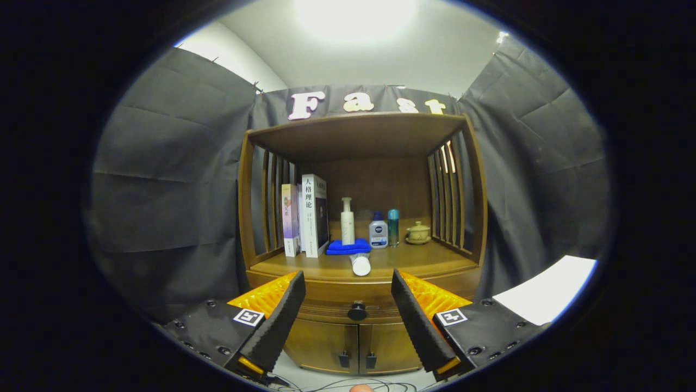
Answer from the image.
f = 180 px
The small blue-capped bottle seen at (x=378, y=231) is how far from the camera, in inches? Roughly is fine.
22 inches from the camera.
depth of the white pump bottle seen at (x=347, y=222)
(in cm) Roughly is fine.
Approximately 57 centimetres.
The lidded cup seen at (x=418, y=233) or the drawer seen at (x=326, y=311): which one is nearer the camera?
Going with the drawer.
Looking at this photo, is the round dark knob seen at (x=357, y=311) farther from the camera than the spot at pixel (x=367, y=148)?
Nope.
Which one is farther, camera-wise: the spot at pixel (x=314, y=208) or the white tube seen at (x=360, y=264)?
The spot at pixel (x=314, y=208), it's more distant.
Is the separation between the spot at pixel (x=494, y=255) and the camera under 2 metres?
Yep.
